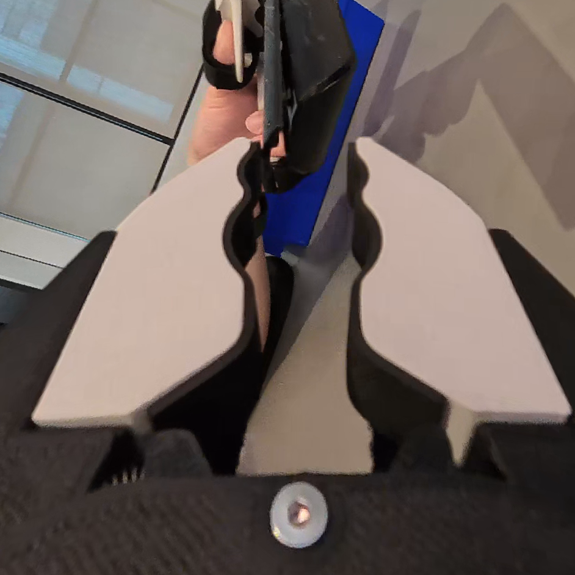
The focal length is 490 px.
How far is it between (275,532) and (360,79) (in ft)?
1.680

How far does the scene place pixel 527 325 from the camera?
7.7cm

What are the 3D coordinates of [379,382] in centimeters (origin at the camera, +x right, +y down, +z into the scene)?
(1.3, 1.2, 7.5)

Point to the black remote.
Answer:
[303, 55]

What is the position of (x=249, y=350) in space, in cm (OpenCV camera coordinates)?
(-0.5, 0.8, 7.9)

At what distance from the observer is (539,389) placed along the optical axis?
0.230 ft

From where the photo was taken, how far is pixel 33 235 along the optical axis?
2.814 metres

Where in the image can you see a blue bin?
[347, 125]

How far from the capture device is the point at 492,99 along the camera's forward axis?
29.5 cm

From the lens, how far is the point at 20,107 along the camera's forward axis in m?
2.659

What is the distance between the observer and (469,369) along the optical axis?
72 millimetres

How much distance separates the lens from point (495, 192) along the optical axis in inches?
10.94

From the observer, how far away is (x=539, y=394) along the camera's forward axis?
6.9 cm
